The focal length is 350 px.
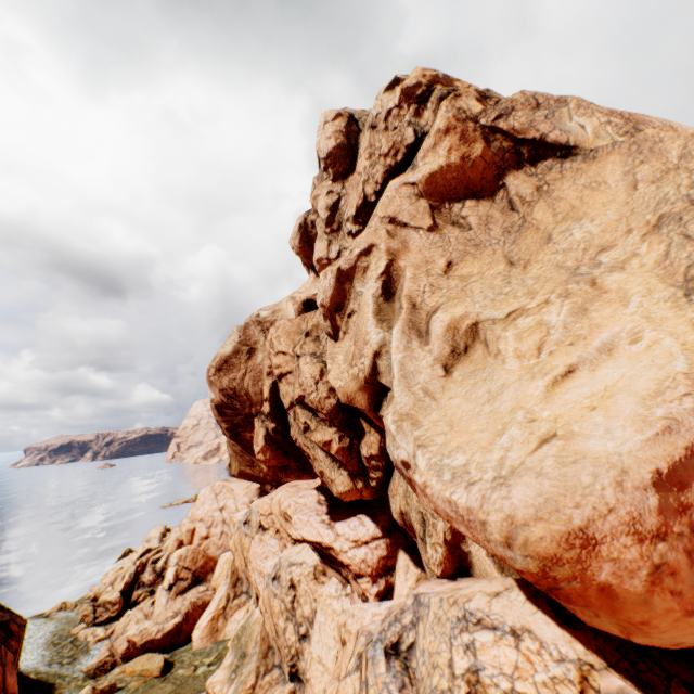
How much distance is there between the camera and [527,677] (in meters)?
6.59

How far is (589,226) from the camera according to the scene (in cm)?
987

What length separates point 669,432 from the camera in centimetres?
522

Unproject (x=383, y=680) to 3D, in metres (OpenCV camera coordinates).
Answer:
(0.83, 7.65, 7.96)

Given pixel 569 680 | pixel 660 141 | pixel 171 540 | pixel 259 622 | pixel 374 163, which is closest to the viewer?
pixel 569 680

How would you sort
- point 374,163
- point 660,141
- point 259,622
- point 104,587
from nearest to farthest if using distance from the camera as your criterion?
point 660,141 < point 374,163 < point 259,622 < point 104,587

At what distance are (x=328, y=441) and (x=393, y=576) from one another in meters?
7.92

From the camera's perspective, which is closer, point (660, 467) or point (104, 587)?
point (660, 467)

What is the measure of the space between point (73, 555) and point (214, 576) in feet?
117

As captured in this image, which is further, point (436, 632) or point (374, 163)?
point (374, 163)

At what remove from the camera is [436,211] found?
13.0m

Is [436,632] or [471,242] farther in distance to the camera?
[471,242]

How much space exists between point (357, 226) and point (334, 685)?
16.5 m

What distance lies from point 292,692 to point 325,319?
63.7 feet

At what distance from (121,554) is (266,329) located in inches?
1802

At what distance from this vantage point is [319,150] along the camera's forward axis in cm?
1731

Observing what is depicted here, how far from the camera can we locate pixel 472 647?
7250mm

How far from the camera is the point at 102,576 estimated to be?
43531 mm

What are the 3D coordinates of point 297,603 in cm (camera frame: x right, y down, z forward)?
(-271, 1411, 1909)

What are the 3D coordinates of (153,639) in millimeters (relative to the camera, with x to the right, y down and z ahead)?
(-14878, 22463, 26672)

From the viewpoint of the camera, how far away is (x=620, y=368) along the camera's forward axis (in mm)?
6410

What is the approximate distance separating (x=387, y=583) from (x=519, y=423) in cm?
1326

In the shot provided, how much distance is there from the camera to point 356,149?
56.4ft
